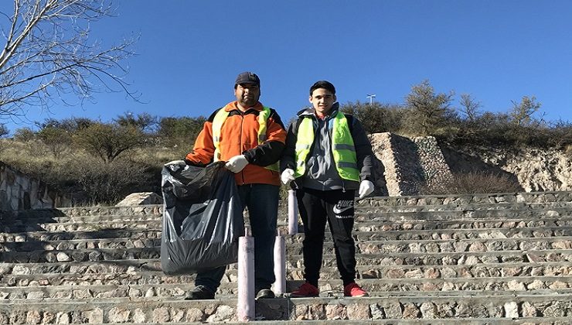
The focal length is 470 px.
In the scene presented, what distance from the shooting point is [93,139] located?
2508cm

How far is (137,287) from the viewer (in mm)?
4719

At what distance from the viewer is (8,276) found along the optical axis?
17.3 feet

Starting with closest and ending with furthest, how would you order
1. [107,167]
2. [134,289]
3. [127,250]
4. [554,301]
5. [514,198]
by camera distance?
[554,301] → [134,289] → [127,250] → [514,198] → [107,167]

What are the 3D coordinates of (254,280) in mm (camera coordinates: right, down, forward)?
(-200, 752, 3008)

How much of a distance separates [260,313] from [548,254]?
12.7 feet

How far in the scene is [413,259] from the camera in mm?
5340

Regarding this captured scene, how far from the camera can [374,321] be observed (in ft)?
9.14

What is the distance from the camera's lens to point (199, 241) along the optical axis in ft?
9.51

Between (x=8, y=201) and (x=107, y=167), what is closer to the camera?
(x=8, y=201)

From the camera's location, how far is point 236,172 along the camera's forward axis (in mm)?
3146

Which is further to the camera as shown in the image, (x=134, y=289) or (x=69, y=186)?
(x=69, y=186)

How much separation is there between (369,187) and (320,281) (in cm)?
184

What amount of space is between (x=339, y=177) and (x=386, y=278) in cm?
206

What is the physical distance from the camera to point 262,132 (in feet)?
11.0

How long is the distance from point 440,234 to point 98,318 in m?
4.56

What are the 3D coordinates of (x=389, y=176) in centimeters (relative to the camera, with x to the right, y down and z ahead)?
(394, 55, 1802)

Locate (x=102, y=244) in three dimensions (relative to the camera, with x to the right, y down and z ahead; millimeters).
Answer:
(-2478, 1111, 6367)

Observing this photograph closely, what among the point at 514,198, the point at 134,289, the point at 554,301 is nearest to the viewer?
the point at 554,301

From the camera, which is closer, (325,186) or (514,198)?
(325,186)

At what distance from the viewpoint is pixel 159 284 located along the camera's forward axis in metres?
4.84

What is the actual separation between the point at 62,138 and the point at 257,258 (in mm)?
28204

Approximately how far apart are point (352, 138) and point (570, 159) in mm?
21687
